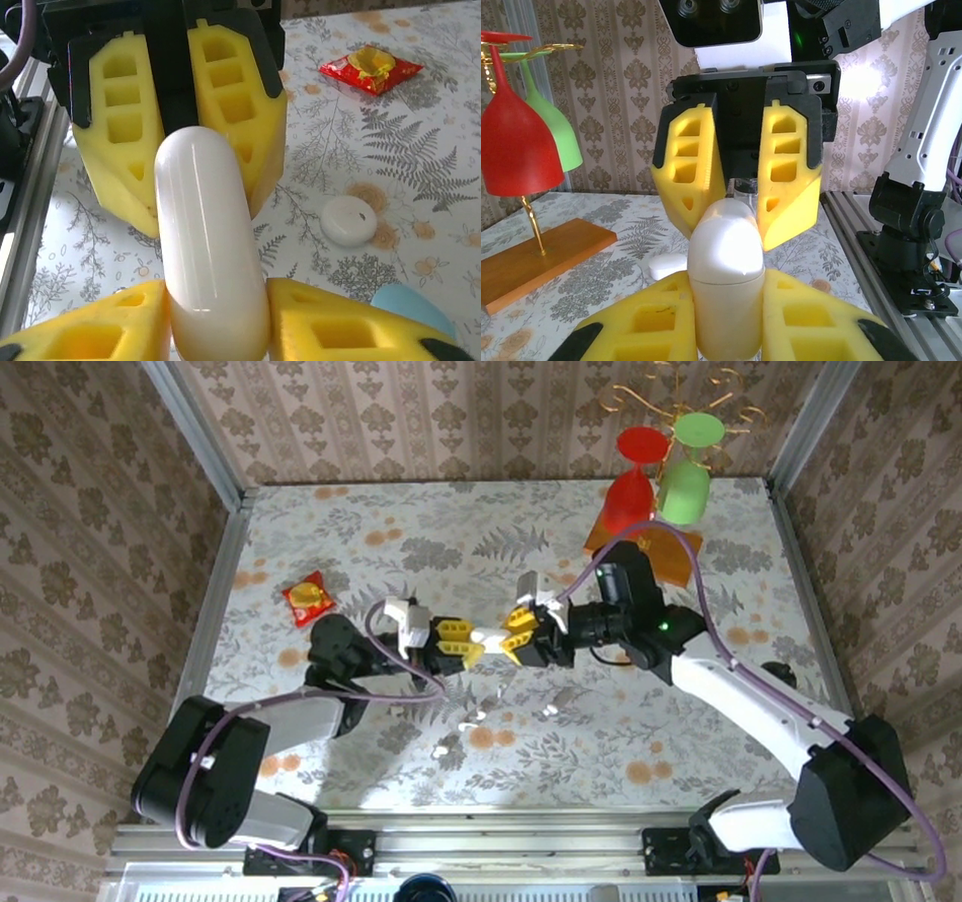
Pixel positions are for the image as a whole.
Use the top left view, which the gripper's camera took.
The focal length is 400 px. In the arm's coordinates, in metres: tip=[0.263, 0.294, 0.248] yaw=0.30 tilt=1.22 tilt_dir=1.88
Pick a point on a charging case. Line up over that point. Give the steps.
Charging case: at (206, 259)
Spot straight below the gripper: (218, 298)
Error right in the picture ~ -0.002 m
Error up in the picture ~ 0.001 m
Picture right, in the arm's axes = (cos(yaw), sin(yaw)) = (cos(0.30), sin(0.30)) = (0.955, 0.296)
Picture up, in the arm's axes = (-sin(yaw), cos(yaw)) = (-0.296, 0.955)
Move = error right * picture right + error up * picture up = -0.002 * (0.955, 0.296) + 0.001 * (-0.296, 0.955) = (-0.002, 0.000) m
New position = tip + move = (0.263, 0.294) + (-0.002, 0.000) = (0.261, 0.294) m
Distance to move = sqrt((-0.002)**2 + 0.000**2) = 0.002 m
Lined up before moving (within 0.02 m)? 0.002 < 0.02, so yes
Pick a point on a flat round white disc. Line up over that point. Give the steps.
Flat round white disc: at (348, 220)
Spot straight below the gripper: (218, 298)
Error right in the picture ~ 0.112 m
Error up in the picture ~ 0.159 m
Picture right, in the arm's axes = (cos(yaw), sin(yaw)) = (cos(0.30), sin(0.30)) = (0.955, 0.296)
Picture up, in the arm's axes = (-sin(yaw), cos(yaw)) = (-0.296, 0.955)
Move = error right * picture right + error up * picture up = 0.112 * (0.955, 0.296) + 0.159 * (-0.296, 0.955) = (0.060, 0.185) m
New position = tip + move = (0.263, 0.294) + (0.060, 0.185) = (0.323, 0.479) m
Distance to move = sqrt(0.060**2 + 0.185**2) = 0.194 m
Lined up before moving (within 0.02 m)? 0.194 >= 0.02, so no
